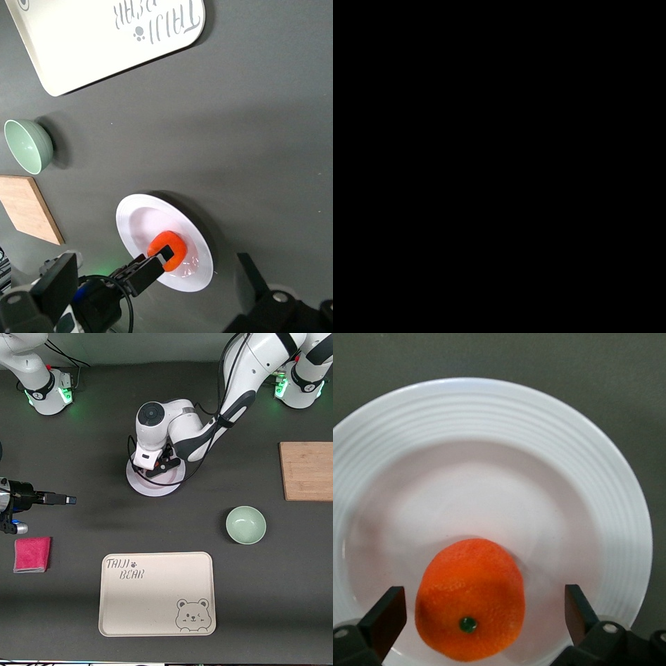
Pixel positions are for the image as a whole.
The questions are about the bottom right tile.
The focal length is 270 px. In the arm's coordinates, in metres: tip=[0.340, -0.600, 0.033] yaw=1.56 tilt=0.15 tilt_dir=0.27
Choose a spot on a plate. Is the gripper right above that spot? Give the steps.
Plate: at (466, 433)
Spot straight below the gripper: (486, 603)
Gap right in the image ≈ -0.008 m
Gap up in the image ≈ 0.099 m
Image right, in the arm's axes = (cos(yaw), sin(yaw)) = (cos(1.56), sin(1.56)) = (0.011, 1.000)
Image up, in the arm's axes = (-sin(yaw), cos(yaw)) = (-1.000, 0.011)
Move = gap right · image right + gap up · image up = -0.008 · (0.011, 1.000) + 0.099 · (-1.000, 0.011) = (-0.099, -0.007) m
New position = tip + move = (0.340, -0.600) + (-0.099, -0.007) = (0.241, -0.607) m
Length of the move = √((-0.099)² + (-0.007)²) = 0.099 m
Lined up (within 0.02 m)? 0.099 ≥ 0.02, so no
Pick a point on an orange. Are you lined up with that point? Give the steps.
Orange: at (470, 599)
Spot straight below the gripper: (486, 603)
Gap right in the image ≈ -0.007 m
Gap up in the image ≈ 0.018 m
Image right, in the arm's axes = (cos(yaw), sin(yaw)) = (cos(1.56), sin(1.56)) = (0.011, 1.000)
Image up, in the arm's axes = (-sin(yaw), cos(yaw)) = (-1.000, 0.011)
Move = gap right · image right + gap up · image up = -0.007 · (0.011, 1.000) + 0.018 · (-1.000, 0.011) = (-0.018, -0.007) m
New position = tip + move = (0.340, -0.600) + (-0.018, -0.007) = (0.322, -0.607) m
Length of the move = √((-0.018)² + (-0.007)²) = 0.019 m
Lined up (within 0.02 m)? 0.019 < 0.02, so yes
